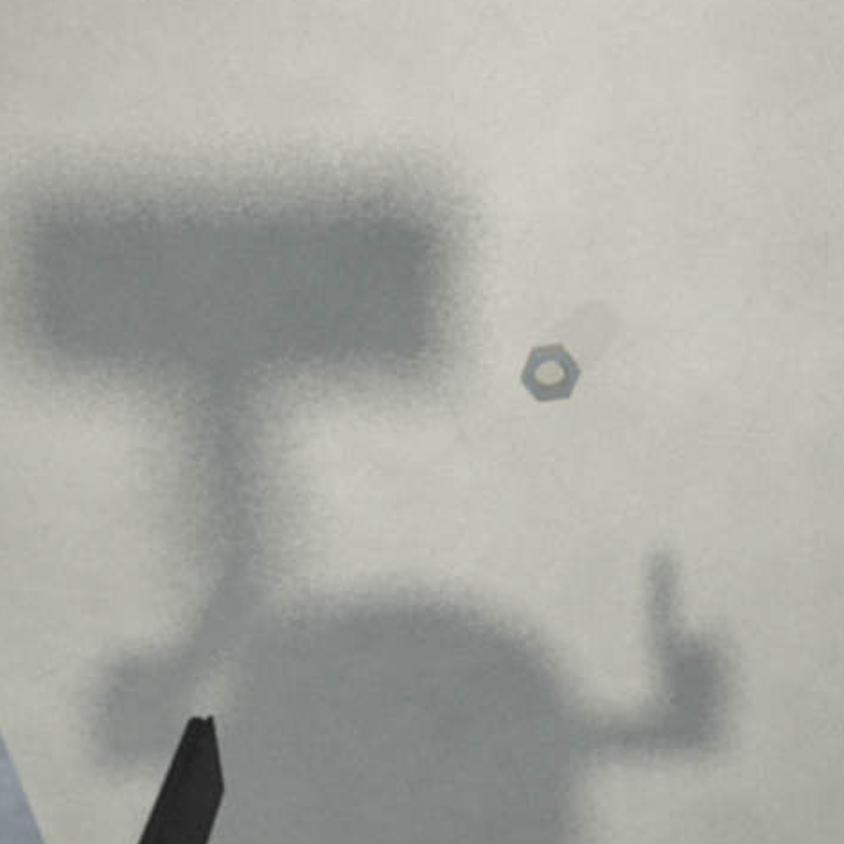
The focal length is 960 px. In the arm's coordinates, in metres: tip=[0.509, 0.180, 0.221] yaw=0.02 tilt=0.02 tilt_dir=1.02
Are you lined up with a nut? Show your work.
Nut: pixel (553, 388)
Where the gripper would land: (496, 350)
Error right in the image ≈ 0.022 m
Error up in the image ≈ -0.014 m
Image right, in the arm's axes = (cos(yaw), sin(yaw)) = (cos(0.02), sin(0.02)) = (1.000, 0.020)
Image up, in the arm's axes = (-sin(yaw), cos(yaw)) = (-0.020, 1.000)
Move = error right · image right + error up · image up = 0.022 · (1.000, 0.020) + (-0.014) · (-0.020, 1.000) = (0.022, -0.014) m
Goal = tip + move = (0.509, 0.180) + (0.022, -0.014) = (0.531, 0.166) m
Length of the move = √(0.022² + (-0.014)²) = 0.026 m
Lined up (within 0.02 m)? 0.026 ≥ 0.02, so no
